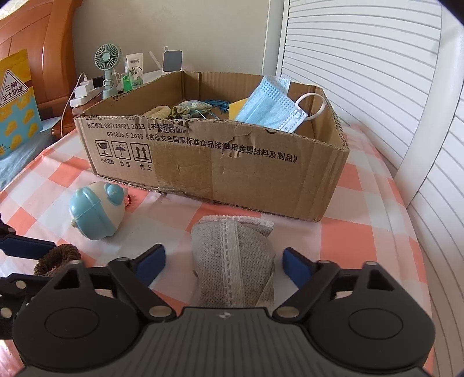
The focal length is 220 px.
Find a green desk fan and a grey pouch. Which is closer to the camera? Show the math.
Green desk fan: at (108, 54), depth ~ 54.1 cm
Grey pouch: at (234, 253), depth ~ 13.3 cm
Depths: 13.3 < 54.1
Answer: grey pouch
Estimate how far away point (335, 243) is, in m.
0.16
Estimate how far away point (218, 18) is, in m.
0.64
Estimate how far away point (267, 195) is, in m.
0.17
